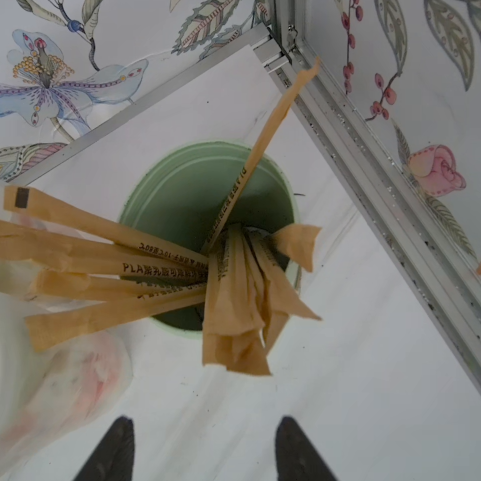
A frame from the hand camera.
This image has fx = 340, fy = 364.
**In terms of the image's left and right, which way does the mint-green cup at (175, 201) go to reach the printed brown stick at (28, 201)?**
left

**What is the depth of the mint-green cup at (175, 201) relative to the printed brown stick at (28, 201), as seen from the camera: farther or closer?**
farther

